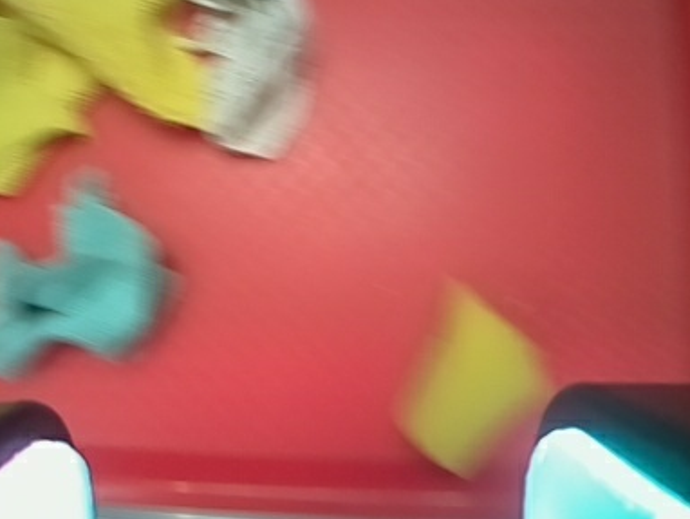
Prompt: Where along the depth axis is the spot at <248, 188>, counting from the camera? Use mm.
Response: about 249 millimetres

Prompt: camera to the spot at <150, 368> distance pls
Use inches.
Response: about 9.8 inches

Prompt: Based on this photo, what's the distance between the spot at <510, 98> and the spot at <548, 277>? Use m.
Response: about 0.075 metres

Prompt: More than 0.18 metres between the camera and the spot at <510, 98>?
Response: yes

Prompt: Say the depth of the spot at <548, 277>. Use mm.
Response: about 248 millimetres

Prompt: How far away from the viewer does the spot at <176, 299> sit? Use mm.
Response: about 249 millimetres

